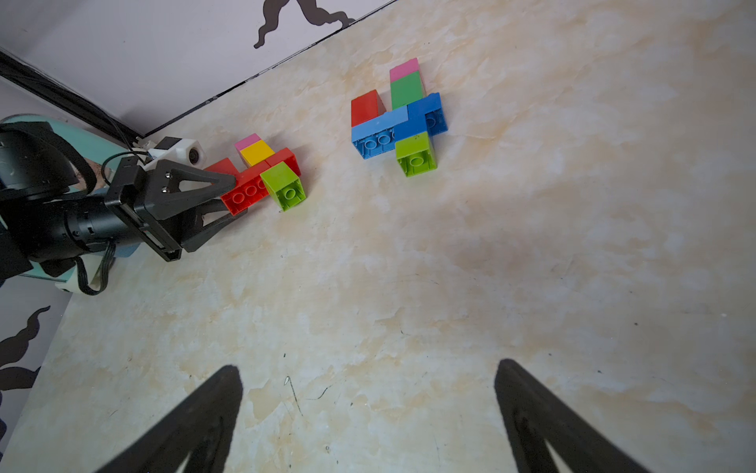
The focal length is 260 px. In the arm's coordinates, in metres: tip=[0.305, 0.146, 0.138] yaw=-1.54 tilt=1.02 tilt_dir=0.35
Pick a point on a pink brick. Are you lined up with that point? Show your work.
Pink brick: at (410, 66)
Spot straight below the gripper: (447, 378)
Offset right in the image: about 0.006 m (measured parallel to the ground, though from here the point appears left of the landing spot)
Offset up in the image: about 0.277 m
Image right, in the arm's axes = (cos(yaw), sin(yaw)) = (cos(-1.54), sin(-1.54)) = (0.031, -1.000)
Image up, in the arm's axes = (-sin(yaw), cos(yaw)) = (1.000, 0.031)
Move = offset right * image right + offset up * image up = 0.006 * (0.031, -1.000) + 0.277 * (1.000, 0.031) = (0.277, 0.003) m
Target = tip + move = (0.305, 0.146) + (0.277, 0.003) = (0.582, 0.149) m
Length of the move = sqrt(0.277^2 + 0.003^2) = 0.277 m
Lined up (within 0.02 m)? 0.277 >= 0.02, so no
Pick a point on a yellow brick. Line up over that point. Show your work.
Yellow brick: at (258, 151)
Spot straight below the gripper: (447, 378)
Offset right in the image: about -0.198 m
Offset up in the image: about 0.237 m
Image right, in the arm's axes = (cos(yaw), sin(yaw)) = (cos(-1.54), sin(-1.54)) = (0.031, -1.000)
Image up, in the arm's axes = (-sin(yaw), cos(yaw)) = (1.000, 0.031)
Move = offset right * image right + offset up * image up = -0.198 * (0.031, -1.000) + 0.237 * (1.000, 0.031) = (0.231, 0.205) m
Target = tip + move = (0.305, 0.146) + (0.231, 0.205) = (0.536, 0.351) m
Length of the move = sqrt(0.231^2 + 0.205^2) = 0.309 m
Already lined up (within 0.02 m)? 0.309 >= 0.02, so no
